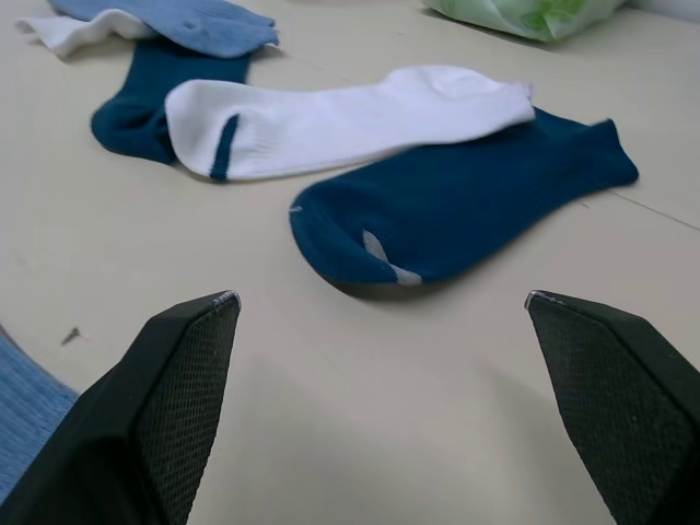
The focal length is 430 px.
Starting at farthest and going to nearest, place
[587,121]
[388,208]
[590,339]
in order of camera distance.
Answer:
1. [587,121]
2. [388,208]
3. [590,339]

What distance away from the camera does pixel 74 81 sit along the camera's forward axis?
0.267 m

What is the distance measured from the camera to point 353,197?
0.628 feet

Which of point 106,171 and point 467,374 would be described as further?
point 106,171

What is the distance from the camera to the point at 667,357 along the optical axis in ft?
0.217

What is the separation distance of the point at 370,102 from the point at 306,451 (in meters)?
0.213

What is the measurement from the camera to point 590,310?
0.081 metres

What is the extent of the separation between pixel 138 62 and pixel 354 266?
23.7cm

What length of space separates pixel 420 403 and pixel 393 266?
48 millimetres

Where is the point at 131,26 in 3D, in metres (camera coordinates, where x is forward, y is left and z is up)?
(0.296, 0.151, 0.165)

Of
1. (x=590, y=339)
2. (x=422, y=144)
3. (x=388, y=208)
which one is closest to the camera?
(x=590, y=339)

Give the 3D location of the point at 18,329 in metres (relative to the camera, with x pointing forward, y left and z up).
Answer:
(0.143, 0.111, -0.023)

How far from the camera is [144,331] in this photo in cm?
7.3

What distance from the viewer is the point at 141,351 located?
68mm

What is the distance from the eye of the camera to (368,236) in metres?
0.173

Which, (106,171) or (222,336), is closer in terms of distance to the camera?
(222,336)

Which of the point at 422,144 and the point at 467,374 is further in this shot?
the point at 422,144

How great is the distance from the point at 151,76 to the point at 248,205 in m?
0.142

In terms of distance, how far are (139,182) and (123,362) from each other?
0.161m

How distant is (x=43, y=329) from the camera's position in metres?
0.144

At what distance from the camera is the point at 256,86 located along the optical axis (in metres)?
0.257

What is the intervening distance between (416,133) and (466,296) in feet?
0.374

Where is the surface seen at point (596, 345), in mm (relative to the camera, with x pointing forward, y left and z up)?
(76, -44, -15)
